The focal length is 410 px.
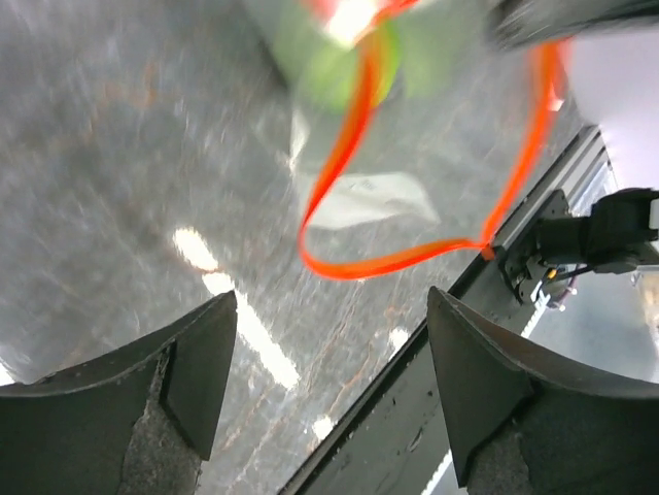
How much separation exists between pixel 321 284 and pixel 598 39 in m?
0.636

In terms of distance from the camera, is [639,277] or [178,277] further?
[639,277]

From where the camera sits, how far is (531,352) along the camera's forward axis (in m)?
0.089

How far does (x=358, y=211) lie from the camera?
0.379 metres

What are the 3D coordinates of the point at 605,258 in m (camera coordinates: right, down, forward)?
(0.313, 0.011, 0.462)

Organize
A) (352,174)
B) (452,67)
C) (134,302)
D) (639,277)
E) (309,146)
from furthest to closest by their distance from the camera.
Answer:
1. (639,277)
2. (452,67)
3. (352,174)
4. (309,146)
5. (134,302)

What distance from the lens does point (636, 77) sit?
63.6 cm

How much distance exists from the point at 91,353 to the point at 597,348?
0.728 metres

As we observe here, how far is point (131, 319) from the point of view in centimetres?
26.2

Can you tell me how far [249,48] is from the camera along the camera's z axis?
32.1cm

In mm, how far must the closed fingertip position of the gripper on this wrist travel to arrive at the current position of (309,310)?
197

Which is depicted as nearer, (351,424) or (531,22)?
(531,22)

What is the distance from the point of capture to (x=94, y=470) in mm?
64

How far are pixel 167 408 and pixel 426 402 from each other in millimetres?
376

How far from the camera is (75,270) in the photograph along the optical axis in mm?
246

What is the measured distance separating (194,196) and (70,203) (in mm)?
76

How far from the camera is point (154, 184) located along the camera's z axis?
275 millimetres

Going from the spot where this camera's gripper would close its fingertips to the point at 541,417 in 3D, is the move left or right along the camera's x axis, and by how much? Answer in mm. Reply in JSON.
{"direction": "right", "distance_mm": 36}

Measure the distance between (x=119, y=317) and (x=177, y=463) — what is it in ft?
0.637

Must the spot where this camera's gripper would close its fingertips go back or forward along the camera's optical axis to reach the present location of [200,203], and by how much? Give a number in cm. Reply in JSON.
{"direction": "forward", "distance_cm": 14.3}

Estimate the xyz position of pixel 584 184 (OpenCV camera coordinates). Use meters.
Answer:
(0.412, -0.108, 0.662)

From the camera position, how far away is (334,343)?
355 mm

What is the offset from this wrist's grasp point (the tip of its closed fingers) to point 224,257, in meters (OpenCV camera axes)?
(-0.081, -0.013, 0.152)

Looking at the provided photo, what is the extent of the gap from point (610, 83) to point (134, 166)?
2.446 feet

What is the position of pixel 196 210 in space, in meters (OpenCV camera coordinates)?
(-0.100, -0.028, 0.290)

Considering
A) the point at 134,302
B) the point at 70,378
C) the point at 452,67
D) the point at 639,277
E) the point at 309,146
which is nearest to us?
the point at 70,378

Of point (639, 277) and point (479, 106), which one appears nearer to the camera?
point (479, 106)
